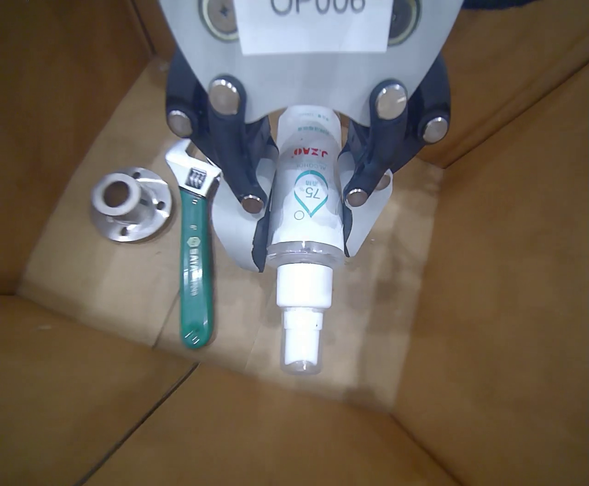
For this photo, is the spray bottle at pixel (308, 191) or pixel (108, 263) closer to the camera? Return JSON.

{"result": "spray bottle at pixel (308, 191)"}

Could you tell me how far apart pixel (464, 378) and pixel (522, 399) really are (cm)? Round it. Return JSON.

{"result_cm": 3}

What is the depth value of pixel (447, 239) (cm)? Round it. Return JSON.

{"result_cm": 17}

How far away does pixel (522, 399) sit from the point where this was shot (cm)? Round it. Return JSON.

{"result_cm": 9}

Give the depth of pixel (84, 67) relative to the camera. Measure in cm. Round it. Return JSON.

{"result_cm": 13}

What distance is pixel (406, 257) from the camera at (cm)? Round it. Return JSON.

{"result_cm": 18}

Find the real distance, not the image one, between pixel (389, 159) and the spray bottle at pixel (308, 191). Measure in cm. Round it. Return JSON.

{"result_cm": 4}

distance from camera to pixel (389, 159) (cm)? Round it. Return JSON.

{"result_cm": 7}

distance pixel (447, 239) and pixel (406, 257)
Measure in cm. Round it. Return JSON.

{"result_cm": 3}

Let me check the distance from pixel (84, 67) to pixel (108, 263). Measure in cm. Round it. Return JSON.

{"result_cm": 13}

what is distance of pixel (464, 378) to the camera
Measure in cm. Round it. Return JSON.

{"result_cm": 12}

